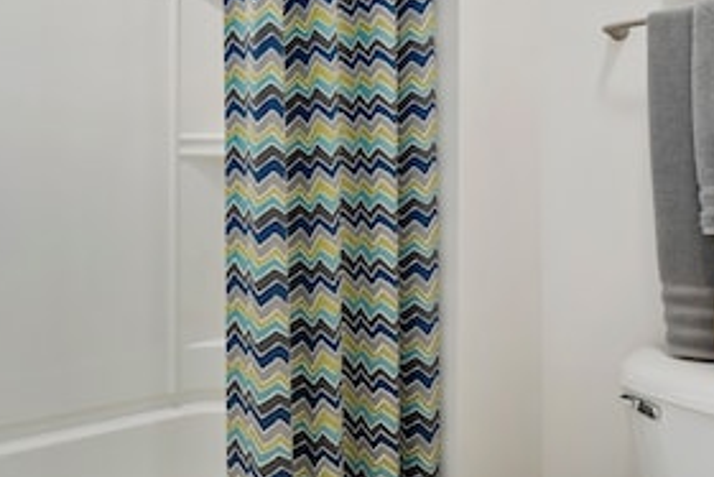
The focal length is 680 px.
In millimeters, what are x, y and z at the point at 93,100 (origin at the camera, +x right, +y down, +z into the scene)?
(-805, -418, 1942)

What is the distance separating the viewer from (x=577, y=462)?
191cm

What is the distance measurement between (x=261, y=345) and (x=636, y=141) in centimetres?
98

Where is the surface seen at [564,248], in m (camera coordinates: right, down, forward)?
(0.49, 0.01, 1.88)

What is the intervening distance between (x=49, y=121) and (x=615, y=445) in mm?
1683

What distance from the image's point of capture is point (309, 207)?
4.92ft

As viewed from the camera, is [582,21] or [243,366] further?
[582,21]

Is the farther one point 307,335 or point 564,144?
point 564,144

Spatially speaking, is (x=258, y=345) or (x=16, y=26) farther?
(x=16, y=26)

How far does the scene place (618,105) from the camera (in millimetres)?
1743

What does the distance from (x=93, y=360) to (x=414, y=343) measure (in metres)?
0.99

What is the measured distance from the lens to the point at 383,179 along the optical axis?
1.59 metres

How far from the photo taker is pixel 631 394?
1566 millimetres

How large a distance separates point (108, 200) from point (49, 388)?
0.59m

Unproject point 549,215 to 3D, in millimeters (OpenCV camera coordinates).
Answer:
(462, -71, 1900)

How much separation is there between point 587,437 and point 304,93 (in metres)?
1.09

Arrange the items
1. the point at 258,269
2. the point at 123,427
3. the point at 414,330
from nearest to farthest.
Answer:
the point at 258,269 < the point at 414,330 < the point at 123,427

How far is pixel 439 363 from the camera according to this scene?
1.74m

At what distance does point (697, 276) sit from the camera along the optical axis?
1.59 metres

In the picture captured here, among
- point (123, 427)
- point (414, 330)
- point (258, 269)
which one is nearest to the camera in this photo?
point (258, 269)

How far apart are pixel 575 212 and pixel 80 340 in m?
1.41

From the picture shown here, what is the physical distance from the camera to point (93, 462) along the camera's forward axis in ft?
6.55

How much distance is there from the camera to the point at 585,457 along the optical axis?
1893 mm
